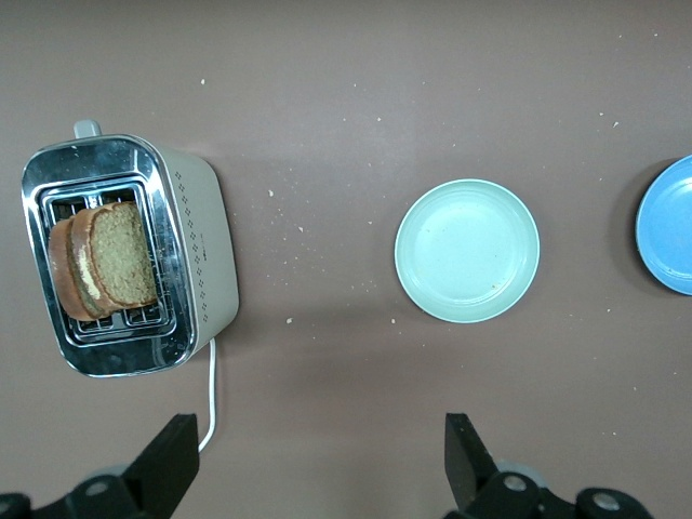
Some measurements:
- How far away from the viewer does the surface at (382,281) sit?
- 60.0 centimetres.
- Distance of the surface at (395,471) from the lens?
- 63.7 centimetres.
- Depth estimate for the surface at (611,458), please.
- 62.7 centimetres.
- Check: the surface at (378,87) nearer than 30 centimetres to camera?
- No.
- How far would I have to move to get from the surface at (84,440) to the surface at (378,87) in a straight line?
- 68.6 centimetres.
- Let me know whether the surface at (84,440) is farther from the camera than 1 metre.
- No.
